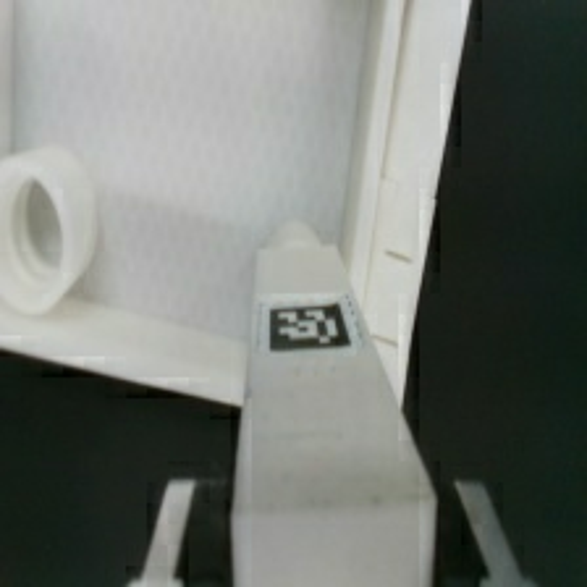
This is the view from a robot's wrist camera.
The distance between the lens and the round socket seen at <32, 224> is 6.9 inches.
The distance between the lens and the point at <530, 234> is 7.7 inches.
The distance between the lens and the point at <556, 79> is 7.3 inches.
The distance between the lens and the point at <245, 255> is 7.3 inches.
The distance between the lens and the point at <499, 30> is 7.1 inches.
